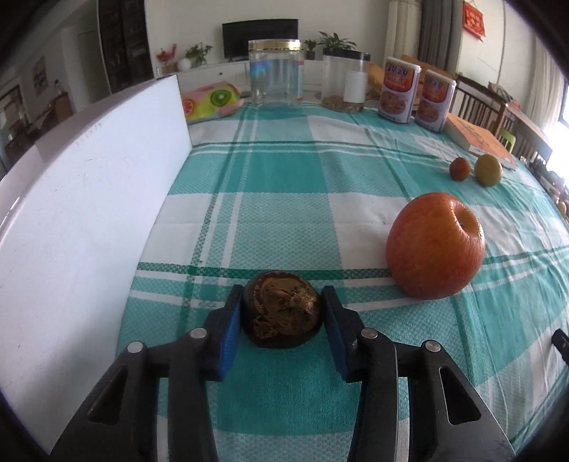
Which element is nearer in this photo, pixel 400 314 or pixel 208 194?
pixel 400 314

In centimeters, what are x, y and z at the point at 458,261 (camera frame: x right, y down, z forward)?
(9.4, 1.4, 8.8)

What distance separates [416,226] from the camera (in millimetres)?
102

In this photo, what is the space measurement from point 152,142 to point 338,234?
0.166 meters

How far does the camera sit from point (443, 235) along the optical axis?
0.300 ft

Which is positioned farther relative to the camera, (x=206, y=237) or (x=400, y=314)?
(x=206, y=237)

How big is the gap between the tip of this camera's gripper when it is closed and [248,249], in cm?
3.7

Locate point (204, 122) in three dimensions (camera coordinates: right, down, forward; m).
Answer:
(-0.120, -0.176, 0.295)

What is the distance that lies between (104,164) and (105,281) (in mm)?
70

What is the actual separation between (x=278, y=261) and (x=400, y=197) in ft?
0.428

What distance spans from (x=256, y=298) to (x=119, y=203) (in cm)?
10.8

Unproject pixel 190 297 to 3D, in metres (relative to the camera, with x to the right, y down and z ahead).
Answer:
(-0.056, 0.039, 0.123)

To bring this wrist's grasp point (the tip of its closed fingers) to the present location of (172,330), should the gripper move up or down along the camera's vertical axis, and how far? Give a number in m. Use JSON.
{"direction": "down", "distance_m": 0.021}

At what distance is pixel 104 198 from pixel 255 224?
0.354 feet

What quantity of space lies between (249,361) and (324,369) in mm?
39

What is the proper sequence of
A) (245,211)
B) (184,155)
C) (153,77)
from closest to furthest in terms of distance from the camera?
(245,211)
(184,155)
(153,77)

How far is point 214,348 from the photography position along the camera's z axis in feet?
0.230

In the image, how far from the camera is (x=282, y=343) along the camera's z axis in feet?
0.314

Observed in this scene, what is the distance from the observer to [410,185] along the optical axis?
19.4cm

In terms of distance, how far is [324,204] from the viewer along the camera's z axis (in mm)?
174

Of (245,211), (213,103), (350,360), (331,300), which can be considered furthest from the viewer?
(213,103)

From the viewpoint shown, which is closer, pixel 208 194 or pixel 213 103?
pixel 208 194

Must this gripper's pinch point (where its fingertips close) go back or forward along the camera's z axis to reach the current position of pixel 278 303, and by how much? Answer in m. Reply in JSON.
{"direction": "back", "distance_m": 0.032}

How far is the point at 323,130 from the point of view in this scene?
26.6 cm

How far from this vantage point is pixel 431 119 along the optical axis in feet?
0.982

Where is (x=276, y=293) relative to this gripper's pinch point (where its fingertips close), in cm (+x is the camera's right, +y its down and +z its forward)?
(-0.2, -0.7, -3.0)

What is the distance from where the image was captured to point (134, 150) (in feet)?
0.408
